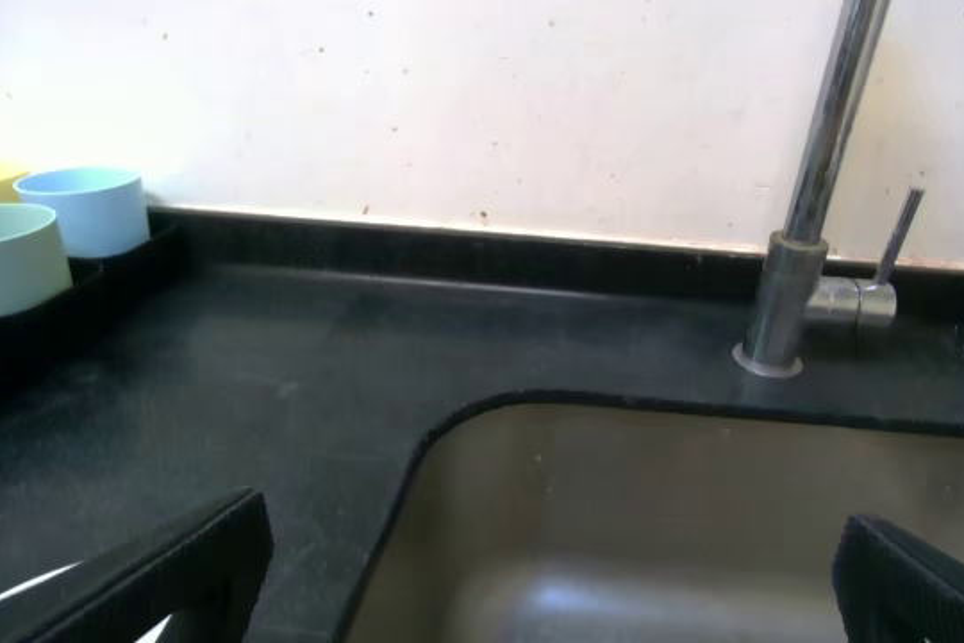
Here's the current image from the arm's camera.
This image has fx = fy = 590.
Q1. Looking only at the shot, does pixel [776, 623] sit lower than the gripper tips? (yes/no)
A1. Yes.

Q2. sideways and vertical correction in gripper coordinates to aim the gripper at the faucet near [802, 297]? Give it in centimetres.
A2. It's 15.9 cm right and 8.8 cm down.

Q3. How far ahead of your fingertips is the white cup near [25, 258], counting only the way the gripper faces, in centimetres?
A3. The white cup near [25, 258] is 26.0 cm ahead.

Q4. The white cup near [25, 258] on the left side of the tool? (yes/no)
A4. Yes

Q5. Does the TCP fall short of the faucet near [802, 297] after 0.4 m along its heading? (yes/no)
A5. No

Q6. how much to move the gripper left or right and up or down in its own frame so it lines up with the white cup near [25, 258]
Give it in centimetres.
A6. Shift 33.0 cm left and 5.6 cm down.

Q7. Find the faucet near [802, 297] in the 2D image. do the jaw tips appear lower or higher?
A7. In the 2D image, the jaw tips appear lower than the faucet near [802, 297].

